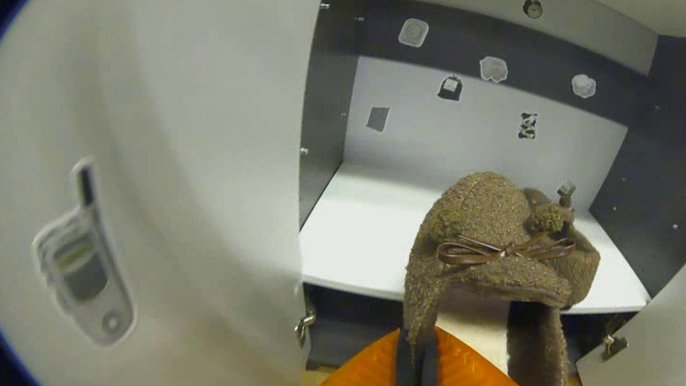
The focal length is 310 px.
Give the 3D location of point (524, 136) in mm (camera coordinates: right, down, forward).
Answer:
(297, -110, 435)

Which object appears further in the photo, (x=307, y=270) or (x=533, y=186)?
(x=533, y=186)

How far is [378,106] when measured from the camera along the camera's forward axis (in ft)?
1.563

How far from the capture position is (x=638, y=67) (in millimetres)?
289

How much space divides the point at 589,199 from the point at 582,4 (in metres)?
0.427

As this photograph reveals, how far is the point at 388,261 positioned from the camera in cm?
34.7

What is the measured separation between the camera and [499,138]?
450mm

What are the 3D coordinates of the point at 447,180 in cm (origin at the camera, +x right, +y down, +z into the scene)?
(18.5, -2.6, 51.9)

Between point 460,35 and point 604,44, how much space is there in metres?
0.247

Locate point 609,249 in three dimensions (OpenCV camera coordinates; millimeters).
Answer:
(436, 114, 359)

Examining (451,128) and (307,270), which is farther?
(451,128)

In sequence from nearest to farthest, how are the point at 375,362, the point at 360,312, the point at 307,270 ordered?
the point at 375,362, the point at 307,270, the point at 360,312

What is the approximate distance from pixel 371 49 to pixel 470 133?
0.225 metres

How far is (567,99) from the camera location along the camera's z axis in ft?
1.232

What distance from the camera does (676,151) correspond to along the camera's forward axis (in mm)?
248

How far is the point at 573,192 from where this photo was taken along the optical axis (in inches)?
18.18

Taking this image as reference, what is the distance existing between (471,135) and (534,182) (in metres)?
0.163

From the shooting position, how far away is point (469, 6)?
1.117 ft

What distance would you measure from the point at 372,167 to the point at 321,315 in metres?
0.300

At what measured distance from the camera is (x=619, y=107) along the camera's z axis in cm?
34.5

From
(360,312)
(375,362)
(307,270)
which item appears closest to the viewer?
(375,362)

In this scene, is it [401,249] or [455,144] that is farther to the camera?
[455,144]

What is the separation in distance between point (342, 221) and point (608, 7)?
0.562m
